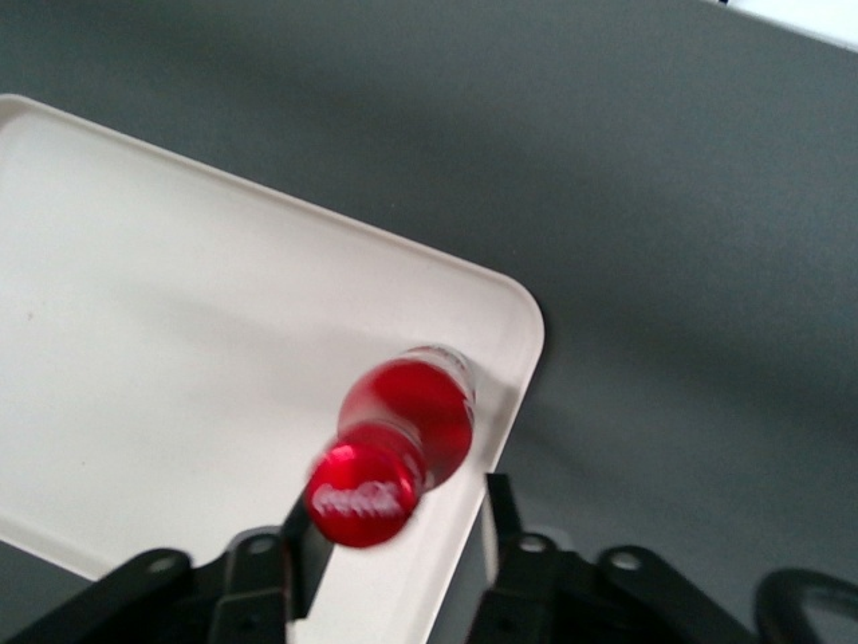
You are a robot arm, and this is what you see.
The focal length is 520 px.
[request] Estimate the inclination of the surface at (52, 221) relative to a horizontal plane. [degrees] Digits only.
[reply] 1
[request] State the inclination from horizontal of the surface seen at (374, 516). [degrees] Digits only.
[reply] 0
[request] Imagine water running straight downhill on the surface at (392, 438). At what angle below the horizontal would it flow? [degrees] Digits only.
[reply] 80
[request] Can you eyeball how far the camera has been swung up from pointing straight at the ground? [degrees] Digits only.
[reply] 5
